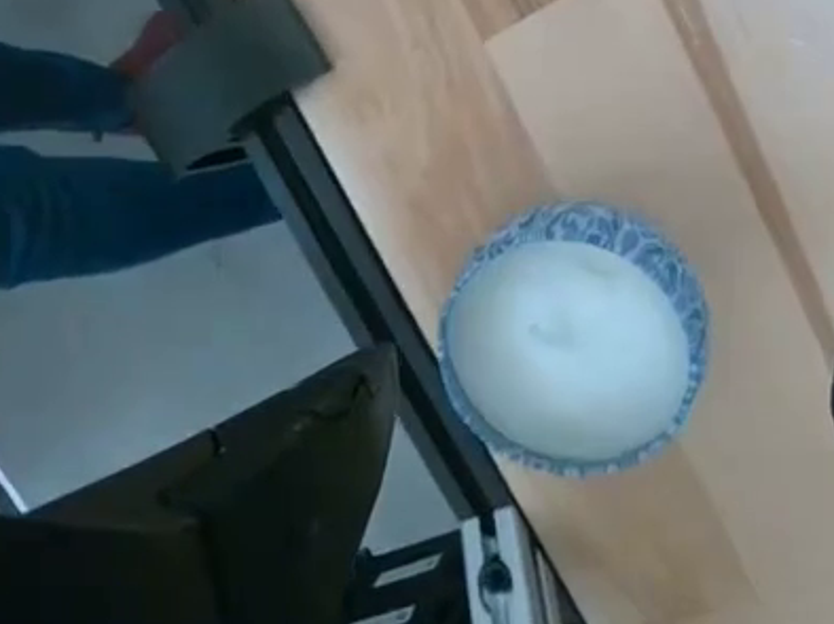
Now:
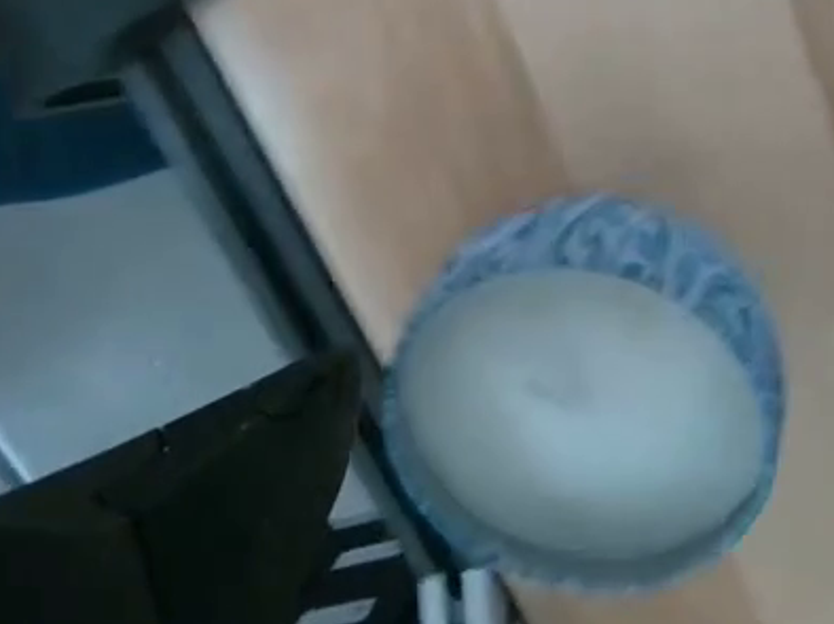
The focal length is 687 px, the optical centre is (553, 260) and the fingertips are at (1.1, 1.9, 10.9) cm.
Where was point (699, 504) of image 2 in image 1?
[653, 406]
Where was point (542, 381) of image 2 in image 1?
[541, 324]
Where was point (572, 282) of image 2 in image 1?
[556, 249]
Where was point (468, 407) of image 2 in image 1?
[493, 347]
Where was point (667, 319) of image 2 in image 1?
[617, 269]
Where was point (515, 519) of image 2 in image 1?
[531, 433]
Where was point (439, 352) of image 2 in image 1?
[472, 308]
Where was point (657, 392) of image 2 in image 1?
[616, 322]
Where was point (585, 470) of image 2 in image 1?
[574, 387]
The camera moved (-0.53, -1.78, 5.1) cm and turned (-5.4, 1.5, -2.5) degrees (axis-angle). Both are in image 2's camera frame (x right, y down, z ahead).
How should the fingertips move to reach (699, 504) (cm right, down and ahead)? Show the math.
Match in image 1: (653, 406)
Lens distortion: small
Without the rotation = (653, 406) rotated by (5.4, -1.5, 2.5) degrees = (628, 343)
Shift in y = 343 - 504 = -161 px
Pixels from centre = 343 - 260 = 83 px
Depth = (focal length * move down - pixels from centre * move ahead) / shift = (687 * (-1.78) - 83 * 5.1) / (-161) = (-1222.86 - 423.3) / (-161) = -1646.16 / (-161) = 10.2 cm
Right of the camera = (x - centre x) * depth / focal length = (699 - 553) * 10.2 / 687 = 2.2 cm
Down from the camera = (y - centre y) * depth / focal length = (504 - 260) * 10.2 / 687 = 3.6 cm
From the fingertips = (right, down, depth) - fingertips = (2.2, 3.6, 10.2) - (1.1, 1.9, 10.9) = (1.1, 1.7, -0.7) cm
Between the fingers? maybe
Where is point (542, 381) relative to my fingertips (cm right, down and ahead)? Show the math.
Match in image 1: (541, 324)
Lens distortion: small
Without the rotation = (541, 324) rotated by (5.4, -1.5, 2.5) degrees = (522, 258)
Shift in y = 258 - 381 = -123 px
Pixels from centre = 258 - 260 = -2 px
Depth = (focal length * move down - pixels from centre * move ahead) / shift = (687 * (-1.78) - (-2) * 5.1) / (-123) = (-1222.86 - (-10.2)) / (-123) = -1212.66 / (-123) = 9.9 cm
Right of the camera = (x - centre x) * depth / focal length = (542 - 553) * 9.9 / 687 = -0.2 cm
Down from the camera = (y - centre y) * depth / focal length = (381 - 260) * 9.9 / 687 = 1.7 cm
From the fingertips = (right, down, depth) - fingertips = (-0.2, 1.7, 9.9) - (1.1, 1.9, 10.9) = (-1.3, -0.2, -1.0) cm
Between the fingers? yes
